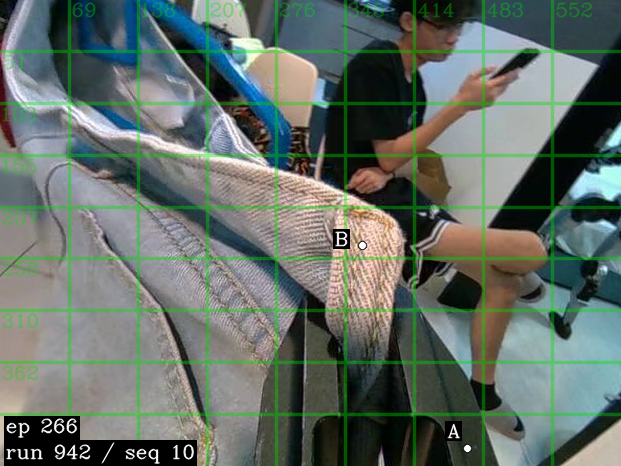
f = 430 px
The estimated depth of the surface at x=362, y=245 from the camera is 7.3 centimetres.
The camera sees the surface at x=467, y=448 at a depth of 6.4 centimetres.
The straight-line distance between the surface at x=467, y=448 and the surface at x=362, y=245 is 3.5 centimetres.
